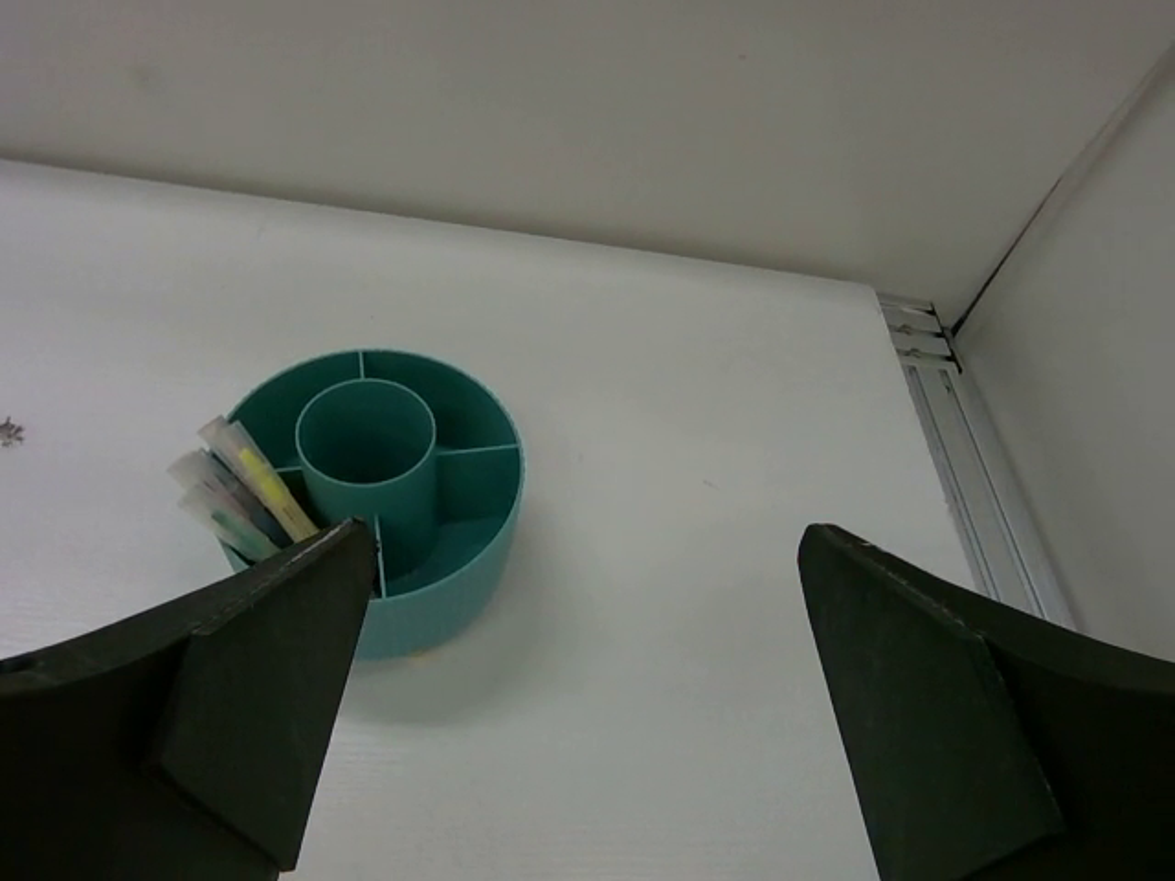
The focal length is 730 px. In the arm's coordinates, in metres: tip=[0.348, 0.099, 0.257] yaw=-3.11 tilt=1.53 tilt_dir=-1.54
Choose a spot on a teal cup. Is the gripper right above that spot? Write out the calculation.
Teal cup: at (364, 432)
Where the gripper would land: (503, 807)
Error right in the picture ≈ -0.086 m
Error up in the picture ≈ 0.150 m
Picture right, in the arm's axes = (cos(yaw), sin(yaw)) = (cos(-3.11), sin(-3.11)) = (-1.000, -0.032)
Picture up, in the arm's axes = (-sin(yaw), cos(yaw)) = (0.032, -1.000)
Move = error right × picture right + error up × picture up = -0.086 × (-1.000, -0.032) + 0.150 × (0.032, -1.000) = (0.091, -0.147) m
Goal = tip + move = (0.348, 0.099) + (0.091, -0.147) = (0.439, -0.048) m
Distance to move = √(0.091² + (-0.147)²) = 0.173 m
Lined up (within 0.02 m)? 0.173 ≥ 0.02, so no
